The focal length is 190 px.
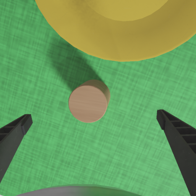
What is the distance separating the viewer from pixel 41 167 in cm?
29.7

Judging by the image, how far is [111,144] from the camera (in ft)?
0.895

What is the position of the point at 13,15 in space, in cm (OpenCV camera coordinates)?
(-10.9, -10.7, 25.3)

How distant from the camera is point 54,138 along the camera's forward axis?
0.283 m

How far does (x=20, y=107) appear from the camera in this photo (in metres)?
0.280

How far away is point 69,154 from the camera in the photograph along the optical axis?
0.937 ft

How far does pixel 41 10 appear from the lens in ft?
0.728

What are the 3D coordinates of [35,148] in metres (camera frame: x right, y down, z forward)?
(-0.093, 0.075, 0.292)

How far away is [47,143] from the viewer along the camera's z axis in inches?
11.29

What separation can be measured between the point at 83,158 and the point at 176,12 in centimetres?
22.8

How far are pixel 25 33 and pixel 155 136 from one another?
0.222 m

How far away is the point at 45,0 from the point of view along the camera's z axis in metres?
0.223

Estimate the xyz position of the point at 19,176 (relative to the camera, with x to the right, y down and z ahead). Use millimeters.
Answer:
(-122, 123, 307)

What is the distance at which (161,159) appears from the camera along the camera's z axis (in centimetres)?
26.8
